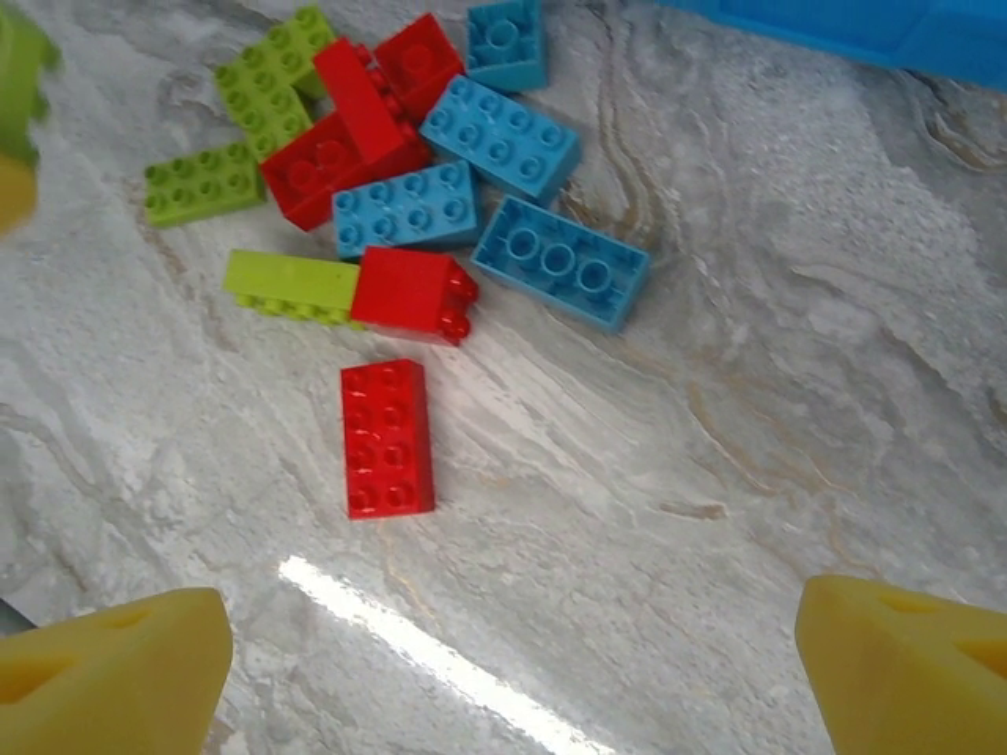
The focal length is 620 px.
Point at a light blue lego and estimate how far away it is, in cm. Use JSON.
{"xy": [515, 145], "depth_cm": 25.7}
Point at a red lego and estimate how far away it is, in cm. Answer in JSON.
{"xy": [386, 428], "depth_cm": 25.3}
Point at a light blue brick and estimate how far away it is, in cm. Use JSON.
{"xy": [428, 208], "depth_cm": 26.2}
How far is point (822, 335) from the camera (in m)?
0.236
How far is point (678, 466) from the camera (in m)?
0.241
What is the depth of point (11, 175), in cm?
18.6
